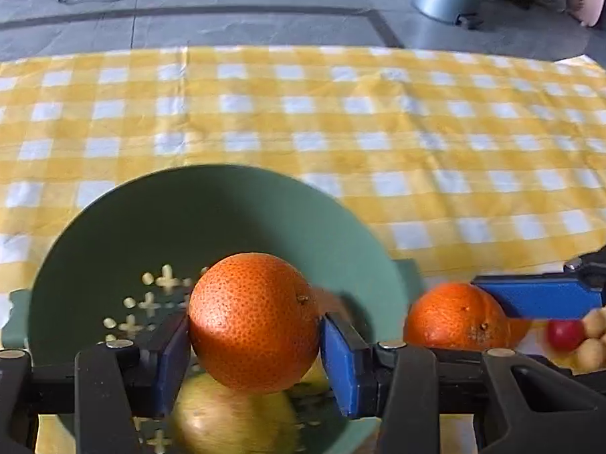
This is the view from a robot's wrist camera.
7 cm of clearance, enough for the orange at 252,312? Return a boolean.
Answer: true
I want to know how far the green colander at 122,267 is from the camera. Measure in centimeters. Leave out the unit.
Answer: 31.4
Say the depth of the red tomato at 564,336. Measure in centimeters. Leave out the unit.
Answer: 31.8
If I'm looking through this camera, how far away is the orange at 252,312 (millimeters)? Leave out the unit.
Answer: 142
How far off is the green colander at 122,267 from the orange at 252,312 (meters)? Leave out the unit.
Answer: 0.194
